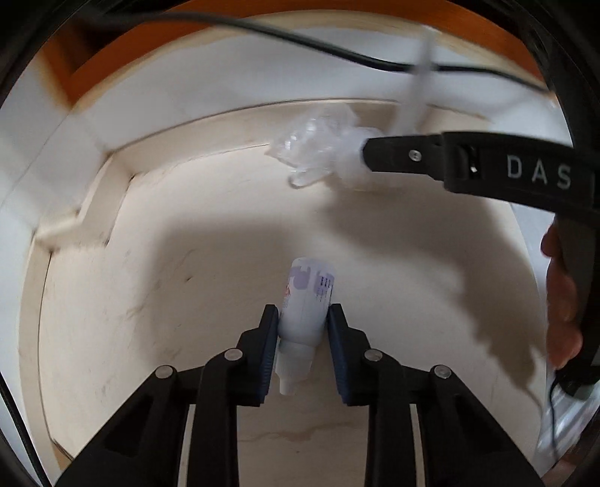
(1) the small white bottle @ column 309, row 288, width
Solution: About 0.8 inches.
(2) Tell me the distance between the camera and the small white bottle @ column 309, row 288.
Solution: About 4.2 inches.
